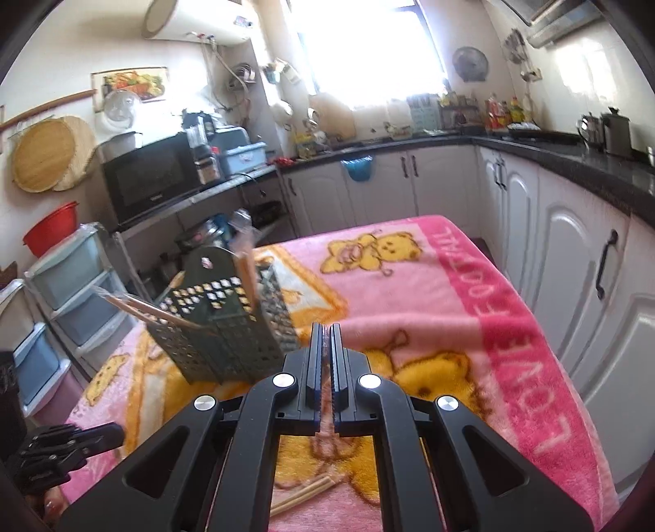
Under 30 cm from the camera, the dark perforated utensil basket at 221,327? yes
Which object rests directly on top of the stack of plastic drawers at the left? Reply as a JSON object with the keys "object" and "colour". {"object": "bowl", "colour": "red"}
Compute the norm of the vector from the dark perforated utensil basket at 221,327 to the surface at 472,139. 146.2 cm
Tell me how far into the scene the surface at 219,115 sits, measured from the camera. 151.9 cm
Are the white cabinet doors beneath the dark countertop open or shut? Shut
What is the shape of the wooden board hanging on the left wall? Round
Distance of the surface at 398,252 from the lens? 49.1 cm
